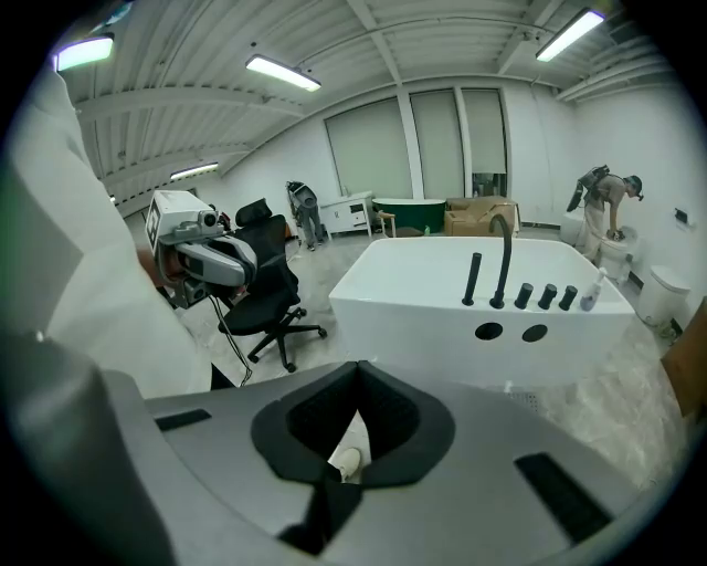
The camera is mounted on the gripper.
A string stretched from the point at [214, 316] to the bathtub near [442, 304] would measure 271cm.
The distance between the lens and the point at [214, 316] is 191cm.
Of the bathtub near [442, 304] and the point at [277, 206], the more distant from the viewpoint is the point at [277, 206].
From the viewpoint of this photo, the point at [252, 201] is 401cm away.
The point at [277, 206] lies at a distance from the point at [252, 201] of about 98cm.
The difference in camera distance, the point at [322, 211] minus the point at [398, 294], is 259cm.
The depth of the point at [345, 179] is 324cm.
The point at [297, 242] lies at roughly 390cm from the camera.
